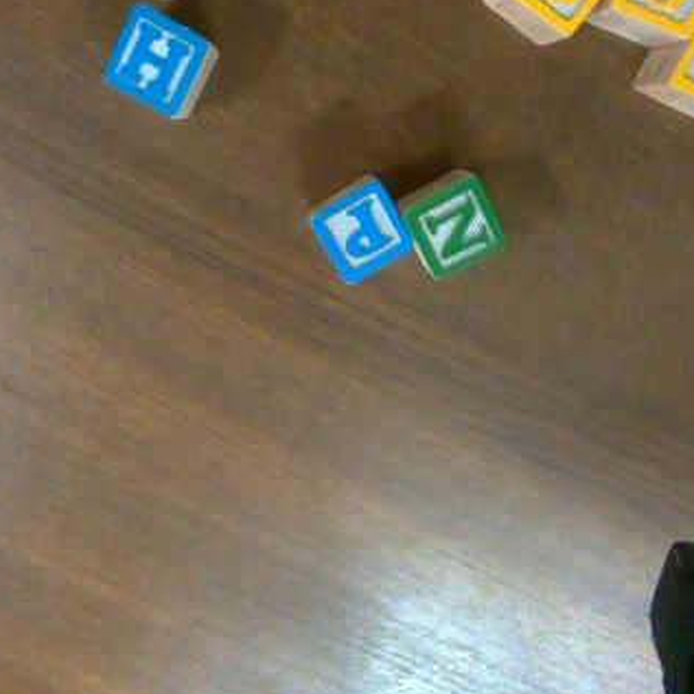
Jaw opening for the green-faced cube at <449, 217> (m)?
0.029 m
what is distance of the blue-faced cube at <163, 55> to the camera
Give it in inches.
10.0 in
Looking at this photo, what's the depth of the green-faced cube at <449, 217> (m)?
0.264 m
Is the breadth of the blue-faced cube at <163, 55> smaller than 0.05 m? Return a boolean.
true
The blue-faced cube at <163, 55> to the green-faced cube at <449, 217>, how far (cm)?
12.0 cm
